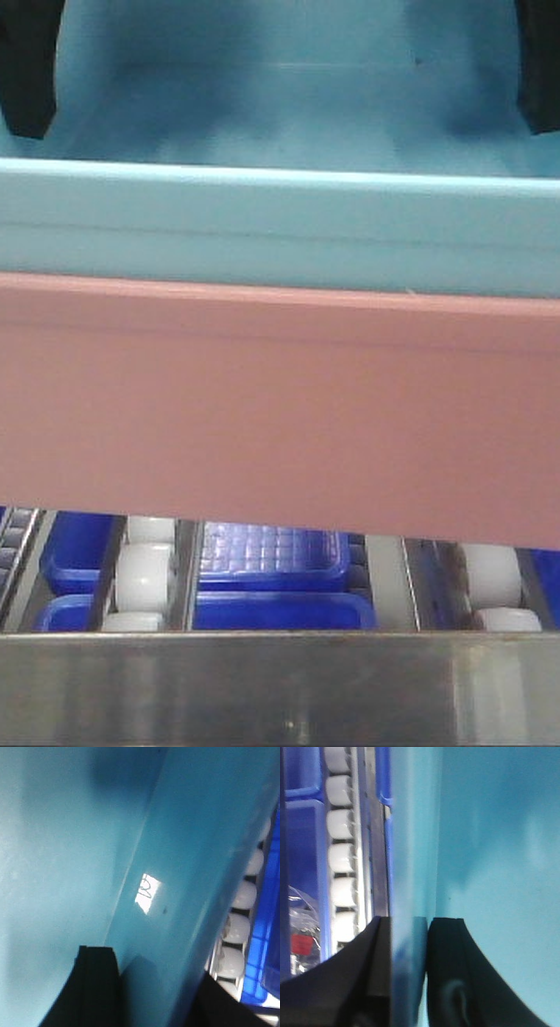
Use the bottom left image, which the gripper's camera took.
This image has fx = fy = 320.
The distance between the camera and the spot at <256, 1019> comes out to 2.9 inches.
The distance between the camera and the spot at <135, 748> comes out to 6.1 inches.
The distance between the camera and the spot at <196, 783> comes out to 4.0 inches.
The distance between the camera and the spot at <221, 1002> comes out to 3.1 inches.
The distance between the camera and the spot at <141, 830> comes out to 6.5 inches.
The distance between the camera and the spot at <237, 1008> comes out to 3.0 inches.
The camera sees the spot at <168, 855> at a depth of 4.3 inches.
